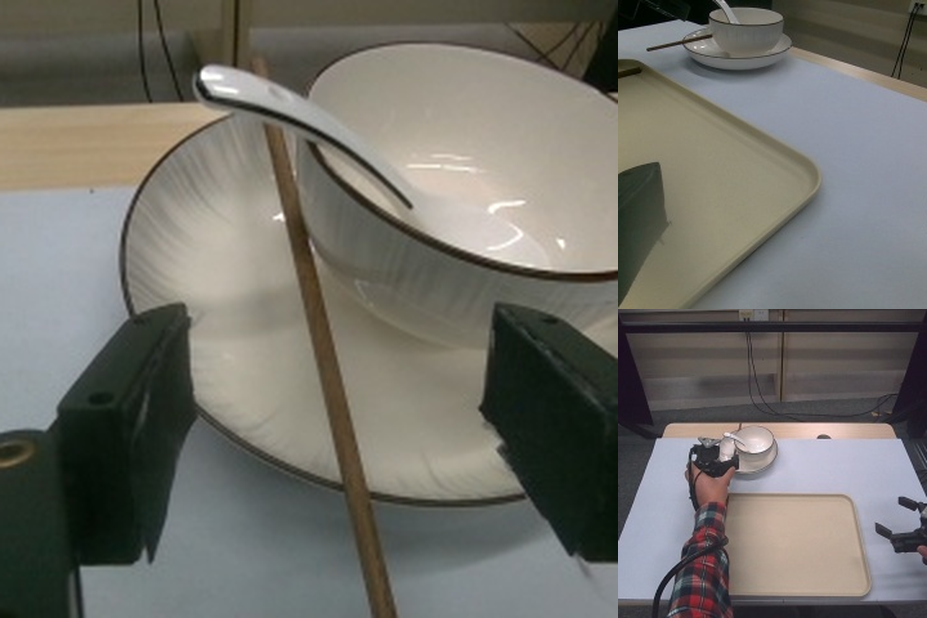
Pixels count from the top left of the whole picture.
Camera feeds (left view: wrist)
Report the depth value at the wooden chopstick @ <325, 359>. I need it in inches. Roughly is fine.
6

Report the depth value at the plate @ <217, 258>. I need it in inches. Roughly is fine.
8

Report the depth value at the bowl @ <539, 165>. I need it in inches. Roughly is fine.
8

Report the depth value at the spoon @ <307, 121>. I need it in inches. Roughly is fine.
6

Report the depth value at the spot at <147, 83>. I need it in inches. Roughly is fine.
51

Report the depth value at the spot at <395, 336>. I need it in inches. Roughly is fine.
8

